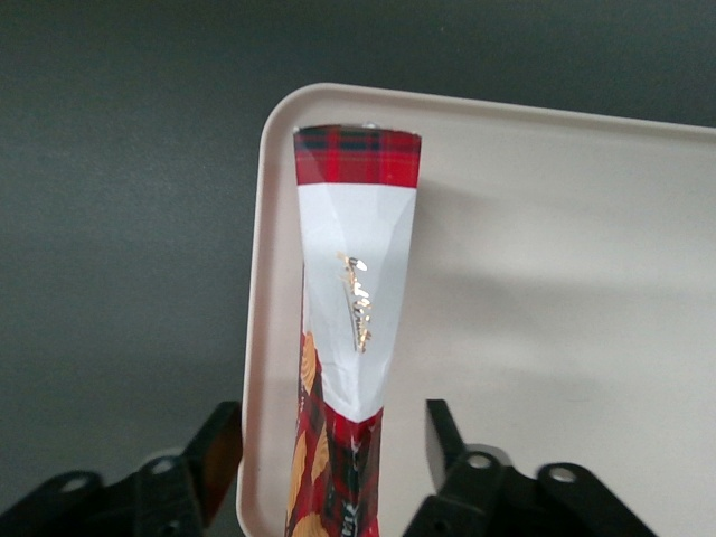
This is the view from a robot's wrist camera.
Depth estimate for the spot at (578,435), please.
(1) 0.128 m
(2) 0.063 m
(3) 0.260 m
3
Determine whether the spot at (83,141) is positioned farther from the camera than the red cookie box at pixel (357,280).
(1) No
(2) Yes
2
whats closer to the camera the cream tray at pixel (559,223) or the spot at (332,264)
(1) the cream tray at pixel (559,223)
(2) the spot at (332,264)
2
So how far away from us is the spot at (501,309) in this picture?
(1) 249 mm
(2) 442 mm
1
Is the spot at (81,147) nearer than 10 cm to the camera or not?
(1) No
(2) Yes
1
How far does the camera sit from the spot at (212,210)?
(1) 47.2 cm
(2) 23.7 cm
2
